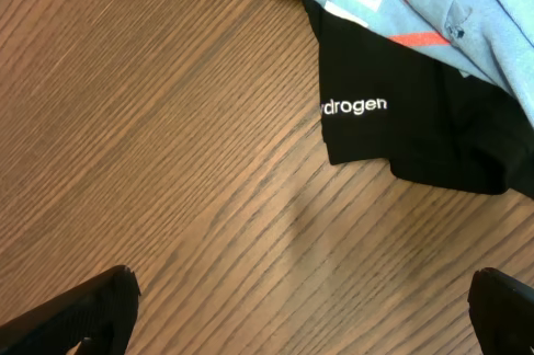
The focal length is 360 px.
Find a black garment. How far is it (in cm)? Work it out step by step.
Pixel: (413, 114)
Opposite edges: (391, 167), (440, 62)
Size in pixels = √((440 − 391)² + (167 − 62)²) = 116 px
Physical size ≈ 7.0 cm
Depth = focal length × physical size ÷ size in pixels = 360 × 7.0 ÷ 116 = 21.7 cm
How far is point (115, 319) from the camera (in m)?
0.085
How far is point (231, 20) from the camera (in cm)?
25.2
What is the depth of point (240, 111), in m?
0.247
